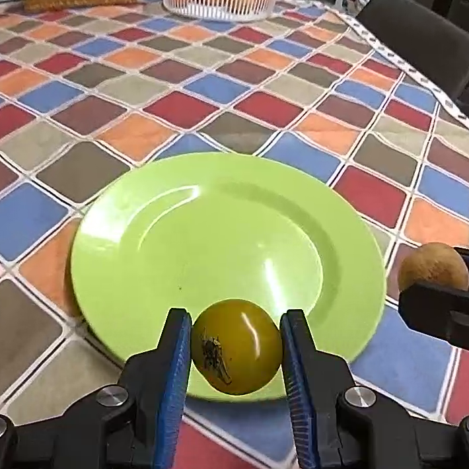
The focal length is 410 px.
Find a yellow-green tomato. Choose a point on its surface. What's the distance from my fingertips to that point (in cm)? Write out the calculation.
Where the fingertips would meet: pixel (234, 323), depth ≈ 13.1 cm
Yellow-green tomato: pixel (237, 347), depth ≈ 10.8 cm
Ahead = object depth − fingertip depth = 10.8 − 13.1 = -2.3 cm
Right of the fingertips ≈ 0.1 cm
Down from the fingertips ≈ 0.1 cm
Straight-line distance = √(ahead² + right² + down²) = √((-2.3)² + 0.1² + 0.1²) = 2.3 cm
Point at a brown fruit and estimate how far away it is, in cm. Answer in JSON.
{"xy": [432, 266], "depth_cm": 13.7}
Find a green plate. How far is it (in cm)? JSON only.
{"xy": [240, 225], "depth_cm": 31.9}
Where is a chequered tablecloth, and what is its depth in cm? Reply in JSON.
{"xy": [8, 139], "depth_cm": 37.8}
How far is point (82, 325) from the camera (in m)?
0.242
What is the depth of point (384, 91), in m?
0.574
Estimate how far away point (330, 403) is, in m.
0.080
